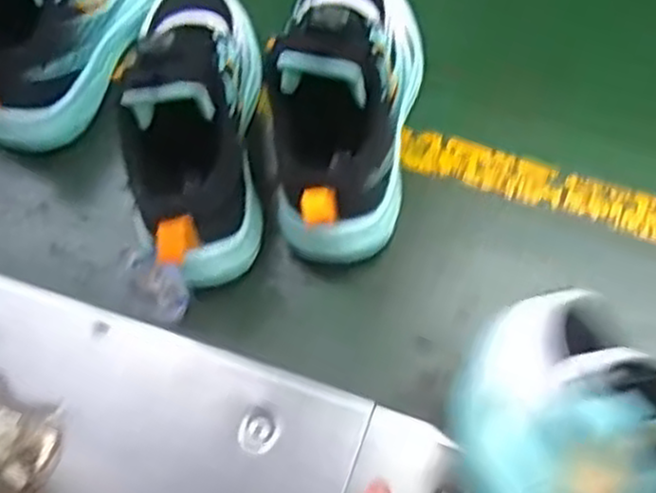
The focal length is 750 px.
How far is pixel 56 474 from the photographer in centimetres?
40.7

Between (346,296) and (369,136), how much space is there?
11.3cm

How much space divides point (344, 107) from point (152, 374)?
18.1cm

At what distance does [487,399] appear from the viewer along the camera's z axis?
13.05 inches

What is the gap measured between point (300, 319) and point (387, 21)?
7.81 inches

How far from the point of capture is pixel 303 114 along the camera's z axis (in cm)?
41.4

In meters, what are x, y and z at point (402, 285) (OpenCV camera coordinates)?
(0.048, 0.025, 0.481)

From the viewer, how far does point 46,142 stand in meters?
0.509

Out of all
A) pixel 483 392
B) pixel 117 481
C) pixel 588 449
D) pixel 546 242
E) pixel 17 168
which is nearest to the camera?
pixel 588 449

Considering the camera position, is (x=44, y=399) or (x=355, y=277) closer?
(x=44, y=399)

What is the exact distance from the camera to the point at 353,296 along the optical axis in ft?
1.575

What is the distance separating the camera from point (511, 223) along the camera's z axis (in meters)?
0.472

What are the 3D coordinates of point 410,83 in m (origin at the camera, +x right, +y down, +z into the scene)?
(0.053, -0.104, 0.483)

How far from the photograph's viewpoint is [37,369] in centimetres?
43.0

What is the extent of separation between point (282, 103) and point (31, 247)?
0.201 metres

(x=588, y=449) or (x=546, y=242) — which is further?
(x=546, y=242)

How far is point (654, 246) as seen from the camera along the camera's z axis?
0.456 metres

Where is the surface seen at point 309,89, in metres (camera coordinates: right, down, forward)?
(-0.010, -0.086, 0.417)

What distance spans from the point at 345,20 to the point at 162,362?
212 mm

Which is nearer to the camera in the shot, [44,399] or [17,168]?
[44,399]

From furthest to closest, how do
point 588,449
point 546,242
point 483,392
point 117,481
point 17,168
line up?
point 17,168 → point 546,242 → point 117,481 → point 483,392 → point 588,449

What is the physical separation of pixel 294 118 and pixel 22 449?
23.0 cm

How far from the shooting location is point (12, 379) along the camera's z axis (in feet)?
1.406
